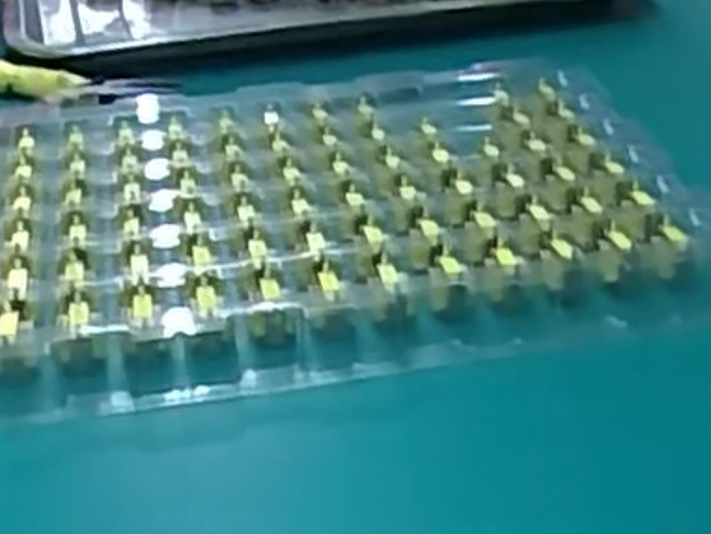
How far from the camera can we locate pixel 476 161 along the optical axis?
0.497m

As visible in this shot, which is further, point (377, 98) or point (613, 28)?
point (613, 28)

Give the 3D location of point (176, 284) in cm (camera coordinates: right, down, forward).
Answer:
(-6.5, 0.6, 42.7)

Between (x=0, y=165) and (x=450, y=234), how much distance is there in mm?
202

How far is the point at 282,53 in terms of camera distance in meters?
0.639

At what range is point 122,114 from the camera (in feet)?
1.779

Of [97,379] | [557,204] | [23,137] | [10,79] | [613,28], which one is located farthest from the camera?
[613,28]

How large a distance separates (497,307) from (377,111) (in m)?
0.151

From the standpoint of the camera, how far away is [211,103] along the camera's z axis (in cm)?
54.1

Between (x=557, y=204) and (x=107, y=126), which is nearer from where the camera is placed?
(x=557, y=204)

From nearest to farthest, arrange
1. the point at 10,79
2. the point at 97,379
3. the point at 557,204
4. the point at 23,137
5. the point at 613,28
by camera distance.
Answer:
the point at 97,379 < the point at 557,204 < the point at 23,137 < the point at 10,79 < the point at 613,28

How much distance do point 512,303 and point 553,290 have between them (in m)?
0.017

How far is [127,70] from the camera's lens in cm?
60.5

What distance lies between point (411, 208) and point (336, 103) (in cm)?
9.9

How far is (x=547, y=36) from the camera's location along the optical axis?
67.0cm

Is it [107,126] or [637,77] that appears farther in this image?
[637,77]

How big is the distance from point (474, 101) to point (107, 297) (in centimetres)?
20.7

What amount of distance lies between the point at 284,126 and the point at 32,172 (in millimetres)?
112

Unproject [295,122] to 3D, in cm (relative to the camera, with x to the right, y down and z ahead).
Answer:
(-2.7, -6.6, 53.1)

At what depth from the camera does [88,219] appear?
46.4 cm

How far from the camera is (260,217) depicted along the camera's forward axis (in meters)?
0.463

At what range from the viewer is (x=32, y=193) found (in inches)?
18.92

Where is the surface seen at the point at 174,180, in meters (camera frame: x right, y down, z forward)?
(-0.076, -0.037, 0.494)
